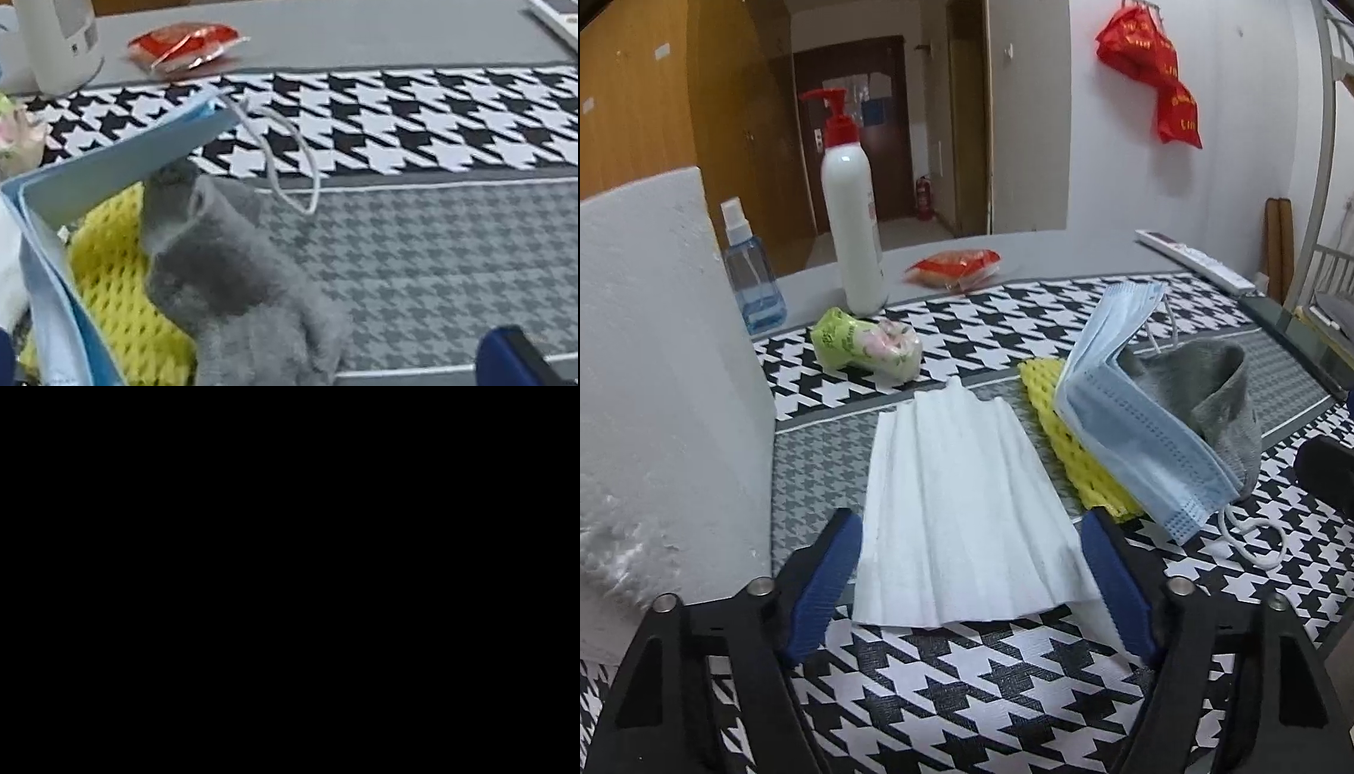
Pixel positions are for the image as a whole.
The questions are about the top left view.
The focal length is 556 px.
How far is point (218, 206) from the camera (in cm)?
15.5
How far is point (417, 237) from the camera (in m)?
0.230
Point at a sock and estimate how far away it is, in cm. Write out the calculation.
Location: (254, 321)
Edges: (171, 321), (309, 275)
Size in pixels = sqrt((309 - 171)**2 + (321 - 275)**2) = 145 px
Real size ~ 4.6 cm
Depth = focal length * real size / size in pixels = 556 * 4.6 / 145 = 17.6 cm
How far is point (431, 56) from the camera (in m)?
0.371
